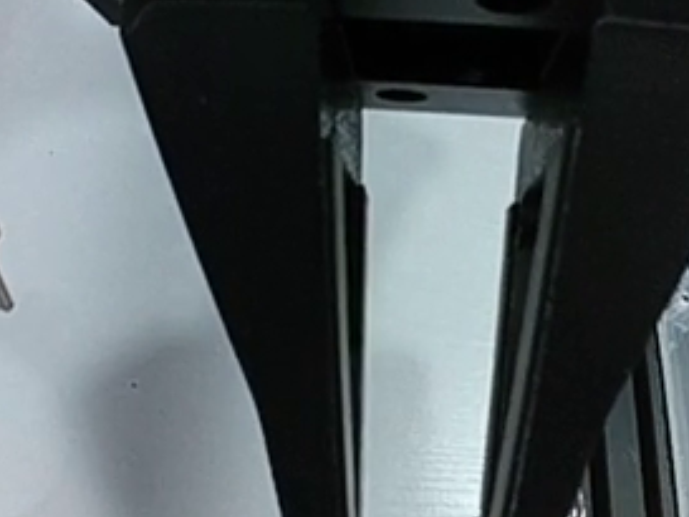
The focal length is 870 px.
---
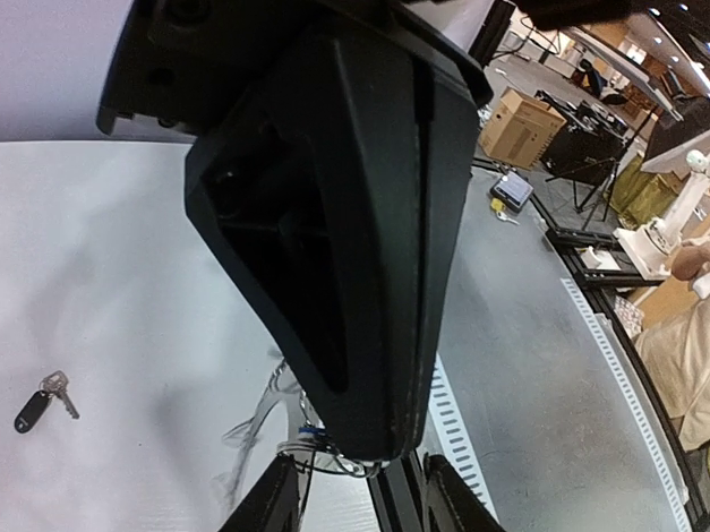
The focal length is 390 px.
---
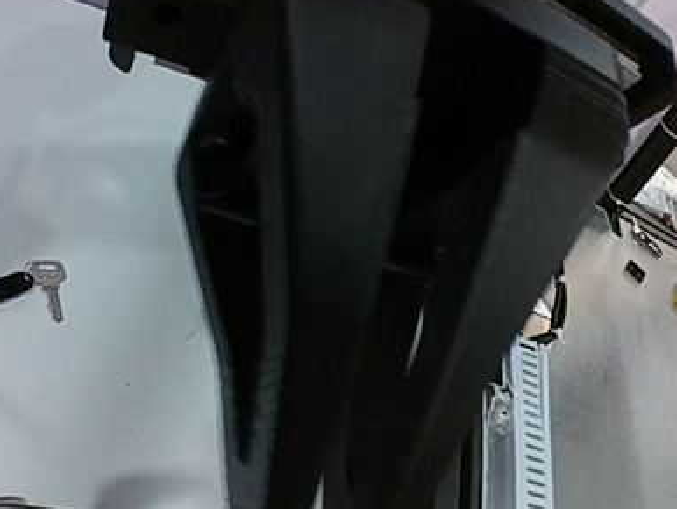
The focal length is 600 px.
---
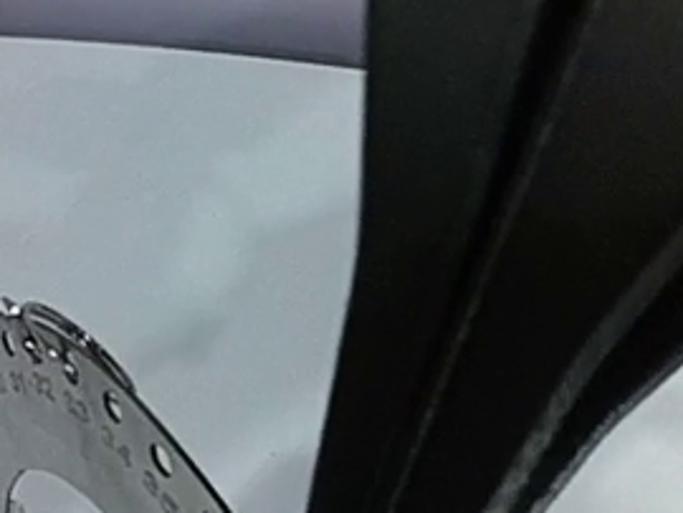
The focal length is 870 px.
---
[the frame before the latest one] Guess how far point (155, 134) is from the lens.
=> 540 mm
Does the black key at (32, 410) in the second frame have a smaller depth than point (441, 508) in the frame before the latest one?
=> Yep
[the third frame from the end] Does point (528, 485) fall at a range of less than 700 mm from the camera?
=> Yep
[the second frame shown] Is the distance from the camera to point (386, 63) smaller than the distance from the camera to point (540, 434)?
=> Yep
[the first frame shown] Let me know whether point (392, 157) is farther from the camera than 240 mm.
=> Yep
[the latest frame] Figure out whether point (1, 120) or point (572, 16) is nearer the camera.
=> Point (572, 16)
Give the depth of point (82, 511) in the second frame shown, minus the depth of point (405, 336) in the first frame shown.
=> -185 mm
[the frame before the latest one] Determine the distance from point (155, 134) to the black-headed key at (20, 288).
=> 223 mm
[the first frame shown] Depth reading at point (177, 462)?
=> 349 mm
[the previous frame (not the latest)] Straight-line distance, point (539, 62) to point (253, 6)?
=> 39 mm
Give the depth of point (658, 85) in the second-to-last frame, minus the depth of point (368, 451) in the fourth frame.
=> 30 mm
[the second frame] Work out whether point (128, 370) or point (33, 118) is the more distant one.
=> Point (33, 118)
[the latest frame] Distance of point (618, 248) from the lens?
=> 61 mm
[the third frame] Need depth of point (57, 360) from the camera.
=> 351 mm
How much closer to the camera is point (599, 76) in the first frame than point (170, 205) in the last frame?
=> 470 mm
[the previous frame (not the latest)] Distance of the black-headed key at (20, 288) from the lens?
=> 369 mm
